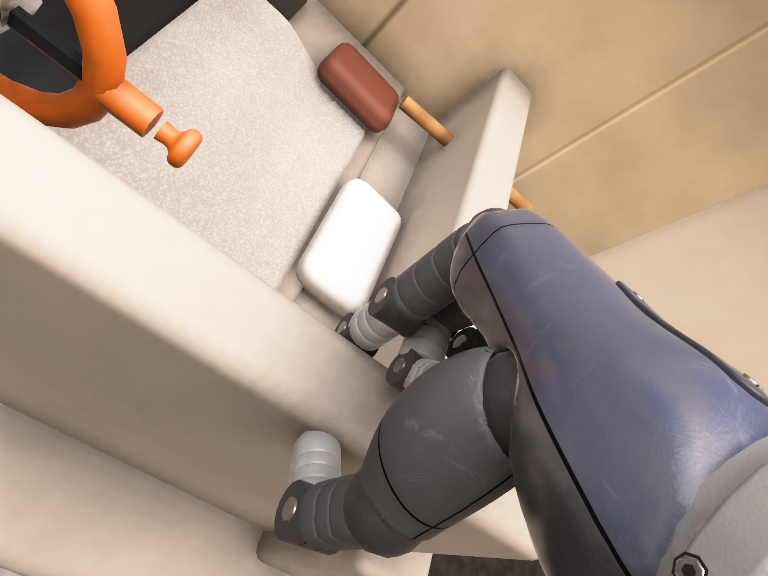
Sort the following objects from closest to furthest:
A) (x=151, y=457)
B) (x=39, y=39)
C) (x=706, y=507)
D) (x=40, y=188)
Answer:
(x=706, y=507), (x=40, y=188), (x=39, y=39), (x=151, y=457)

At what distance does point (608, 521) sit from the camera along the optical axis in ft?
0.223

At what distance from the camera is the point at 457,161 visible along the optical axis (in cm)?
48.7

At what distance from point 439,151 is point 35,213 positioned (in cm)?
46.8

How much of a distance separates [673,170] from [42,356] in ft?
2.096

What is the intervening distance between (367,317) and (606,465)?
0.111m

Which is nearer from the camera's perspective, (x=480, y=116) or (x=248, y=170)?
(x=248, y=170)

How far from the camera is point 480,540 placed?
0.203m

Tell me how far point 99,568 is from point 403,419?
10.66 inches

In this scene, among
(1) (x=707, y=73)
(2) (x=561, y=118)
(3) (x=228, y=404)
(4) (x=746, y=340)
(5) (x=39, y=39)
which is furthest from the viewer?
(4) (x=746, y=340)

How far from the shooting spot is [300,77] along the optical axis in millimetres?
475

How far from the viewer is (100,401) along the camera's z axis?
0.697 ft

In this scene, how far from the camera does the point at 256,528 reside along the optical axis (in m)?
0.338

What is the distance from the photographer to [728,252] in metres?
0.692

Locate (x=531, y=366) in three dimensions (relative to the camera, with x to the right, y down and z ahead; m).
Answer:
(0.027, 0.014, 0.090)

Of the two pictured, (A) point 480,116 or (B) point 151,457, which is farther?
(A) point 480,116

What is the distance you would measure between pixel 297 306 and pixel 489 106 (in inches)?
16.43

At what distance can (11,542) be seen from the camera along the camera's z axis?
0.260 m

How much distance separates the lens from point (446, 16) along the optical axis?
1.746 ft

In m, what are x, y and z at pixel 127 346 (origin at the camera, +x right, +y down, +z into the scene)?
(-0.079, 0.018, 0.155)

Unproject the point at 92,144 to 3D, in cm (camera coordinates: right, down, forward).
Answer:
(-18.3, -9.0, 31.4)

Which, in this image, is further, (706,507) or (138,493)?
(138,493)

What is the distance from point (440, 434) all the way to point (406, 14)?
21.72 inches
